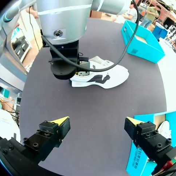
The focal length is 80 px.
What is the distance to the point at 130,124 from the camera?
0.086 metres

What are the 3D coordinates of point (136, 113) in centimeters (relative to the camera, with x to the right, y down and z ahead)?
(24.5, 13.3, 32.3)

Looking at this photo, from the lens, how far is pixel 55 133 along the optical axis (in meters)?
0.069

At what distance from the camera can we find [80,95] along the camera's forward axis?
0.352 m

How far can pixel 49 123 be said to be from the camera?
0.077m

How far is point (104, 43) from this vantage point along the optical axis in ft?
1.546

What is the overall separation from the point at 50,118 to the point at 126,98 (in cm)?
38.6

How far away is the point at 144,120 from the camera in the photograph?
0.232 metres

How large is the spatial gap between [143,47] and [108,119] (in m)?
0.488

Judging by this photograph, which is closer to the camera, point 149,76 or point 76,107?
point 76,107

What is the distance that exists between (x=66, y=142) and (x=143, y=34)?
1089mm

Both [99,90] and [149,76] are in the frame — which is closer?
[99,90]

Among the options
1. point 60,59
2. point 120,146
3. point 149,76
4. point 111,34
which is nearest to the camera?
point 60,59

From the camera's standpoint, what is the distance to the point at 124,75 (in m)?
0.328

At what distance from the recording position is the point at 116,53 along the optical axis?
1.448ft

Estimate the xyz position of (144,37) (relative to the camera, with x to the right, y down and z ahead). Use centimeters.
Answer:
(59.1, -56.9, 52.9)

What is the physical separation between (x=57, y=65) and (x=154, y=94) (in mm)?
539
